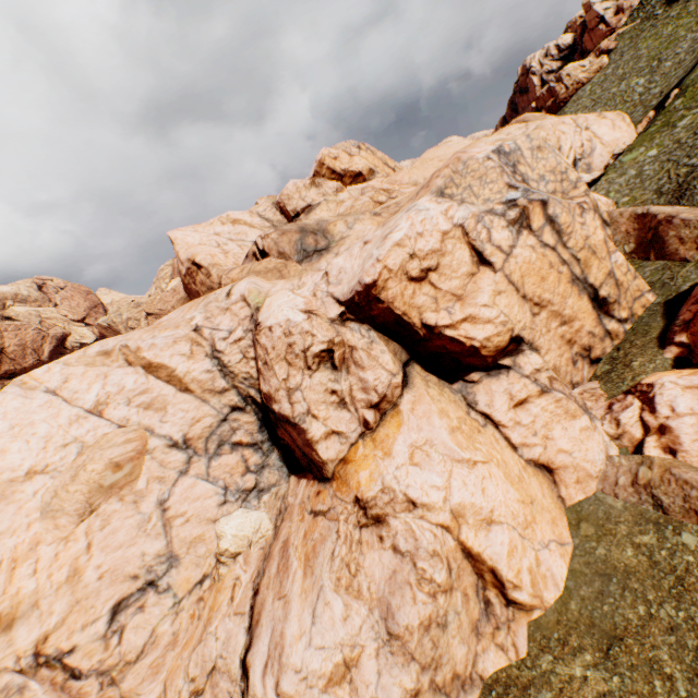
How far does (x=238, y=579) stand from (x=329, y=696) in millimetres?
8783

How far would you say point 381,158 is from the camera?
46.4 metres

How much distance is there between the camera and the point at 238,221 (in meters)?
40.2

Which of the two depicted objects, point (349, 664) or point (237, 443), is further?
point (237, 443)

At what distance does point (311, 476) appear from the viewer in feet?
74.7

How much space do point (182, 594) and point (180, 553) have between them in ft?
7.79

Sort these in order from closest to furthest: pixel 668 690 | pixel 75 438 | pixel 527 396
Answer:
1. pixel 668 690
2. pixel 527 396
3. pixel 75 438

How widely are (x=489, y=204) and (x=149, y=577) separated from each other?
3024 cm

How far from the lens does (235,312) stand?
25.1 metres

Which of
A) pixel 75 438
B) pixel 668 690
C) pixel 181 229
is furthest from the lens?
pixel 181 229

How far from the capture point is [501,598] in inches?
561

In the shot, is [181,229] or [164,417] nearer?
[164,417]

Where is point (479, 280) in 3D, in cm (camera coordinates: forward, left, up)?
(1908, -712, 373)

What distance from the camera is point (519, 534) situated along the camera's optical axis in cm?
1514

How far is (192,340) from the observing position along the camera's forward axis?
24562 millimetres

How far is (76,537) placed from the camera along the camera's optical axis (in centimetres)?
2078

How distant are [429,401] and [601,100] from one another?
65957mm

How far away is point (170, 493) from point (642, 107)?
70.3m

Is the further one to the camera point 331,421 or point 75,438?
point 75,438

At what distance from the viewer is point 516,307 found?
750 inches

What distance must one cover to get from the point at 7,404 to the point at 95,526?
32.3 ft

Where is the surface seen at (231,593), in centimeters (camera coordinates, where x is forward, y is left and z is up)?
(1927, 647, -1352)

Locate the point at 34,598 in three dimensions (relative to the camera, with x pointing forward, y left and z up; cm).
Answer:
(1903, 1716, -1359)
